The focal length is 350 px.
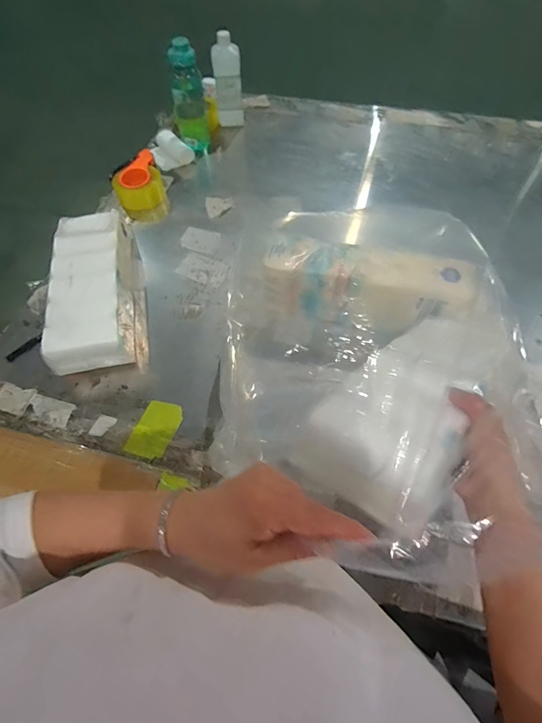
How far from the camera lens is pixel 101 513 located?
27.2cm

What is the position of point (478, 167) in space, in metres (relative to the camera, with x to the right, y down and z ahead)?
(0.599, -0.559, 1.007)

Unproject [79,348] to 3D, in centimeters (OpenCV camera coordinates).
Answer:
(-34.0, -2.3, 61.9)

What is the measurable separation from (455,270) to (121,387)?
25.83 inches

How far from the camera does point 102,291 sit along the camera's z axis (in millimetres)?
684

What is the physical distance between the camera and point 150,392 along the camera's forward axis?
67.5 cm

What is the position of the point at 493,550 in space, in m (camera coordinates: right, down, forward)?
(0.205, 0.174, 0.321)

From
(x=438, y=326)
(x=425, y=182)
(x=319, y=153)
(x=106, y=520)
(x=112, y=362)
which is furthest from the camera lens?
(x=319, y=153)

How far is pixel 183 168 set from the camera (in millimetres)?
1069

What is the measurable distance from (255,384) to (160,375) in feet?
0.72

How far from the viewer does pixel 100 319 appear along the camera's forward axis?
64.7 centimetres

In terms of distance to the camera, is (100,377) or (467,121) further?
(467,121)

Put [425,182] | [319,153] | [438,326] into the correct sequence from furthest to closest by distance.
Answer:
[319,153]
[425,182]
[438,326]

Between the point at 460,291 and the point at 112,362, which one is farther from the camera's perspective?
the point at 112,362

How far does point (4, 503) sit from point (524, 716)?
0.45 metres

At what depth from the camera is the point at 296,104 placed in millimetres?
1254

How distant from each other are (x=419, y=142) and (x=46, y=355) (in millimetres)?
1187

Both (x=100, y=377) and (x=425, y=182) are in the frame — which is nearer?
(x=100, y=377)

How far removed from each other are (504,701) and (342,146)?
1284 mm

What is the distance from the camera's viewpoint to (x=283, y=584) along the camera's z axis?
0.842 ft

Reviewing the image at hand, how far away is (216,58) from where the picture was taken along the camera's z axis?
1.02 m

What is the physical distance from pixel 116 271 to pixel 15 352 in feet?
0.88

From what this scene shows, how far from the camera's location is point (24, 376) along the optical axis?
2.275 ft
